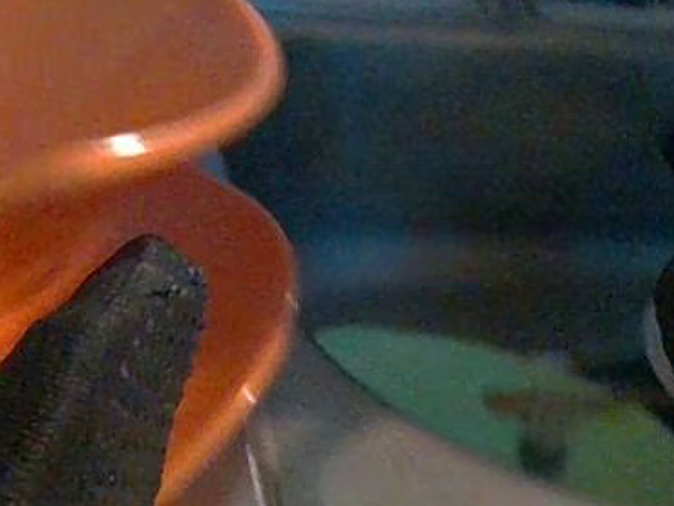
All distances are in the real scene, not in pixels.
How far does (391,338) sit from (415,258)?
74 millimetres

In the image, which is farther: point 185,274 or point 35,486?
point 185,274

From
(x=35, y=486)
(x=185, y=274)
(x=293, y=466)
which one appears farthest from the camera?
(x=293, y=466)

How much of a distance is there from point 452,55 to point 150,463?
412 millimetres

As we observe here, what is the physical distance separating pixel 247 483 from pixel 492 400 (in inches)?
11.38

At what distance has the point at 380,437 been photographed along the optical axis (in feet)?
0.593

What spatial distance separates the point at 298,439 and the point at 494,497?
0.047 metres

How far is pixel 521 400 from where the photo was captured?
1.418ft

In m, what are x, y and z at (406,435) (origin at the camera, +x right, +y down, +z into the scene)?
(0.017, 0.045, 0.183)

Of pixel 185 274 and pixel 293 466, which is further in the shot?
pixel 293 466

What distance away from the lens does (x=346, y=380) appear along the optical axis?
0.646ft

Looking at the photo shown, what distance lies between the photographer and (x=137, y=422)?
0.264 feet

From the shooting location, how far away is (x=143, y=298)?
86 mm

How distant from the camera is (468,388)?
0.436m

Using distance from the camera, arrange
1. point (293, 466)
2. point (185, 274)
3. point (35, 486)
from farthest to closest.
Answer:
1. point (293, 466)
2. point (185, 274)
3. point (35, 486)

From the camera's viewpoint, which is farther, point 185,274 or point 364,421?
point 364,421

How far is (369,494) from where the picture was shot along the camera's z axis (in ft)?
0.548

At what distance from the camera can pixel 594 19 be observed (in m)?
0.520

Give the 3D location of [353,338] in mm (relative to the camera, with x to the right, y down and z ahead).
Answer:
(10, 52, 451)

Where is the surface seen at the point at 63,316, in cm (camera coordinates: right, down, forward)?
(-2.8, 0.7, 7.8)

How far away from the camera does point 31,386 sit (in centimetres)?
6.9

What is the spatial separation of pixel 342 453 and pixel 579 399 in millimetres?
303

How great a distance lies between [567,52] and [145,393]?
0.455 m
